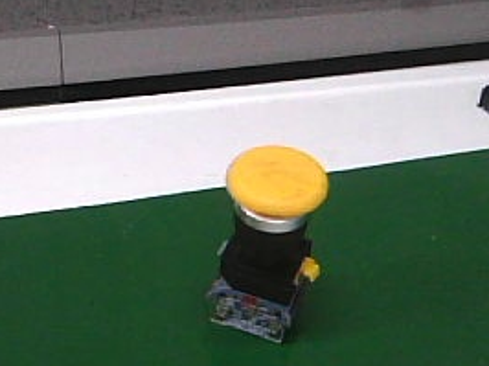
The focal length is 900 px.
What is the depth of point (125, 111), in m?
0.595
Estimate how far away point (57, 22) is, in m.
0.557
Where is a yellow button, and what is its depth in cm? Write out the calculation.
Position in the image: (274, 181)
Edge pixels: (227, 182), (328, 182)
Size in pixels = 328 - 227 = 101 px
Actual size ≈ 3.6 cm
Depth = focal length · actual size / size in pixels = 900 · 3.6 / 101 = 32.1 cm
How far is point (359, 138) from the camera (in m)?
0.581
